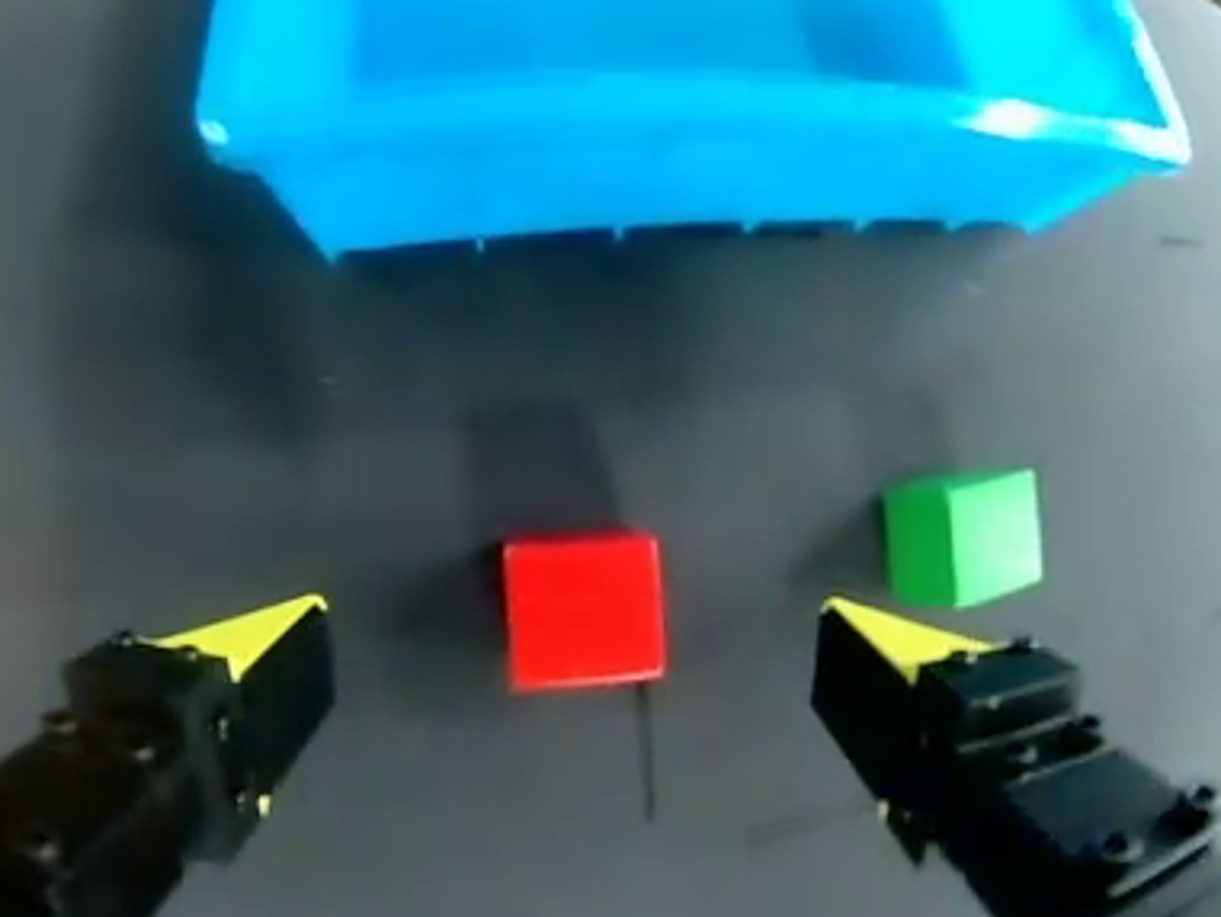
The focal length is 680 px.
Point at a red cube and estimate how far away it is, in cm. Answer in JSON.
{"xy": [581, 591], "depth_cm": 12.5}
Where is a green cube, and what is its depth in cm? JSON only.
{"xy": [959, 533], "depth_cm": 13.2}
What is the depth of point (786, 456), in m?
0.16
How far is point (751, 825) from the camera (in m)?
0.14
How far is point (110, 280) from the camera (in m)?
0.15
